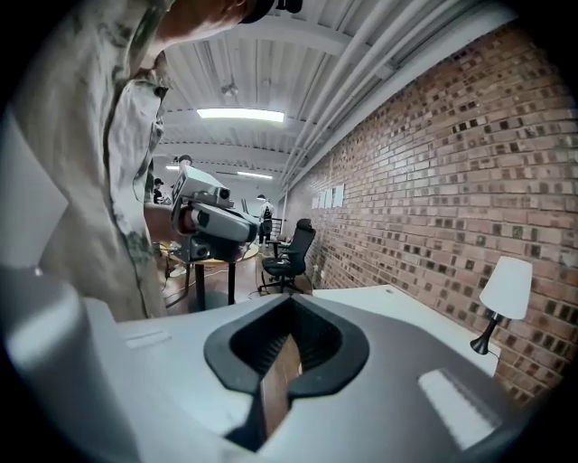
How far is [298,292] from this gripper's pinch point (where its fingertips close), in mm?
1885

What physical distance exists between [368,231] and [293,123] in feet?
7.306

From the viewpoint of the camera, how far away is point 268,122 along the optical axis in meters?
2.017

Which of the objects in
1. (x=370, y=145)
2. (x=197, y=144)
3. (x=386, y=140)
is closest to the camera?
(x=386, y=140)

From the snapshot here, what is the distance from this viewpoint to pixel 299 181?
3980 millimetres

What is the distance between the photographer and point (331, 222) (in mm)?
1744

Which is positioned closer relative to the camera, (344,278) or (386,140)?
(386,140)

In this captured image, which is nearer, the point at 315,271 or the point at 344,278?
the point at 344,278

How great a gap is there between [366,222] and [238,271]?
7.011ft

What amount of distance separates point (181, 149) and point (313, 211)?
4125 mm

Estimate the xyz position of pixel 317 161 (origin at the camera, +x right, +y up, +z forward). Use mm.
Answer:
(509, 1325, 2532)

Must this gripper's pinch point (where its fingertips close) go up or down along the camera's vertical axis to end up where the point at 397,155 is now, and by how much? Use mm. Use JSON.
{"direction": "up", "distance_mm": 588}

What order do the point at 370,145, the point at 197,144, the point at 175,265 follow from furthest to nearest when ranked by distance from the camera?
the point at 197,144, the point at 175,265, the point at 370,145

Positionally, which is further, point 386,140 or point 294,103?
point 294,103

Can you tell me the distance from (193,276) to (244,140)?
10.459 ft

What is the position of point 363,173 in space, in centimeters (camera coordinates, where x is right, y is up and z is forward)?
(69.5, 53.3, 118.5)

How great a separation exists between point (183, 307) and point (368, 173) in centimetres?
229.9

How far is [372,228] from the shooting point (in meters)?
1.025

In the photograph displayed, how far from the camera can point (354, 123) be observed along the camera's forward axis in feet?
4.293

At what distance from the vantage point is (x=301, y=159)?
9.692 feet

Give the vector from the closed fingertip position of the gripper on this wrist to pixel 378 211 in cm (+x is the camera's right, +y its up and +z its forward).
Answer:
(69.6, 18.7, 86.5)

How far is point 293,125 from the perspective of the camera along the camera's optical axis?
6.863 feet

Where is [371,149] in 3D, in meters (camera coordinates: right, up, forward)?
(0.741, 0.729, 1.061)

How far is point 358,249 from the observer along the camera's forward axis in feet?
3.856

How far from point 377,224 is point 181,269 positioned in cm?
275.4

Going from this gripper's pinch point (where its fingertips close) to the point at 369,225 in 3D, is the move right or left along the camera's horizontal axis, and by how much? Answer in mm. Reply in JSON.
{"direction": "right", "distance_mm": 665}

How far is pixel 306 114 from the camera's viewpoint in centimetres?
188.7
